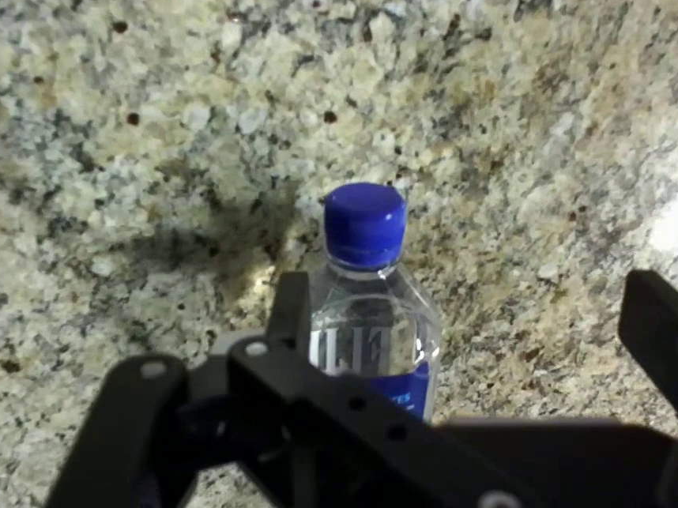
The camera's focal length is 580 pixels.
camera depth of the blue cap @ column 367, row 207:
20.5 centimeters
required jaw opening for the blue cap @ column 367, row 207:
2.9 centimeters
